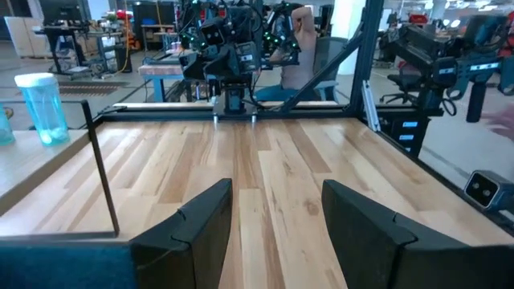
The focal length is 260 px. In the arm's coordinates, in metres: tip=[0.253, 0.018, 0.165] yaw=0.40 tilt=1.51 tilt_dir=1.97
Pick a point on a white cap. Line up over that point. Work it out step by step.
White cap: pixel (34, 79)
Going straight down, the gripper lands: below the image
Error right in the image ≈ -0.200 m
Error up in the image ≈ 0.129 m
Image right, in the arm's axes = (cos(yaw), sin(yaw)) = (cos(0.40), sin(0.40)) = (0.921, 0.389)
Image up, in the arm's axes = (-sin(yaw), cos(yaw)) = (-0.389, 0.921)
Move = error right × image right + error up × image up = -0.200 × (0.921, 0.389) + 0.129 × (-0.389, 0.921) = (-0.234, 0.041) m
Target = tip + move = (0.253, 0.018) + (-0.234, 0.041) = (0.019, 0.059) m
Length of the move = √((-0.234)² + 0.041²) = 0.238 m
Lined up before moving (within 0.02 m)? 0.238 ≥ 0.02, so no
